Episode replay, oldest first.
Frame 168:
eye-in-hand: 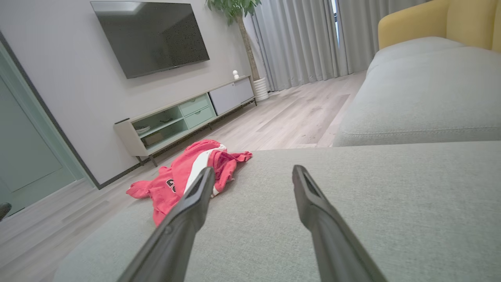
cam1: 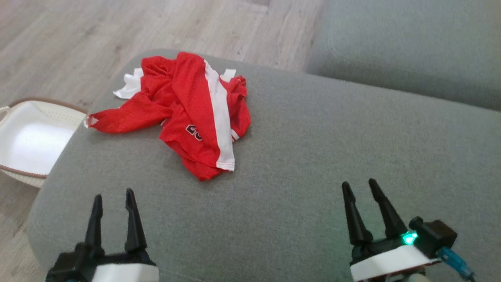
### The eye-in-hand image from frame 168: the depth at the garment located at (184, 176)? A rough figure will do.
about 0.4 meters

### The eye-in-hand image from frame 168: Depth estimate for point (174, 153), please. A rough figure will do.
about 2.1 meters

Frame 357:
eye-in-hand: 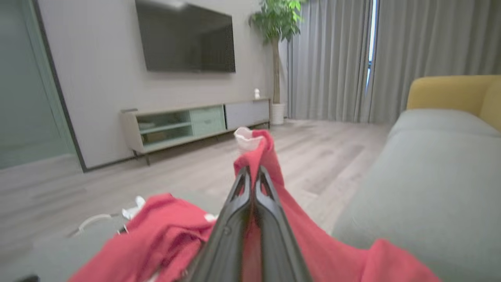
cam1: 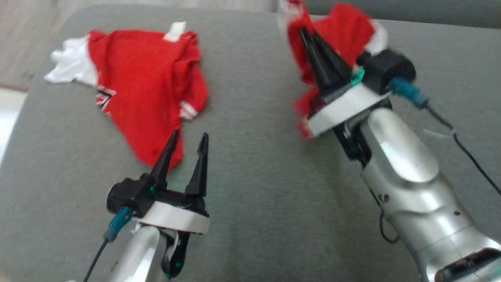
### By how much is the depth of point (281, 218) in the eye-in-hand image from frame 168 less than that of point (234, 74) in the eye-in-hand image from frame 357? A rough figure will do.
2.5 meters

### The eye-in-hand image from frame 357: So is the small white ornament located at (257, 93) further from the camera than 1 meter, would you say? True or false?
true

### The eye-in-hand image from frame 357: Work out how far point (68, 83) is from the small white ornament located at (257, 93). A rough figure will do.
about 2.2 meters

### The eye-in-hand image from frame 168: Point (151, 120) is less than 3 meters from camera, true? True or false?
true

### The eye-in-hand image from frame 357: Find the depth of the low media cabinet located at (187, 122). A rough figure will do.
about 2.1 meters

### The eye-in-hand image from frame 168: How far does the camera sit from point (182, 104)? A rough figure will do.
about 2.1 meters

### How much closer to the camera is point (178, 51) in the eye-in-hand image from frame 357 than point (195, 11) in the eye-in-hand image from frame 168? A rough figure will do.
0.5 meters

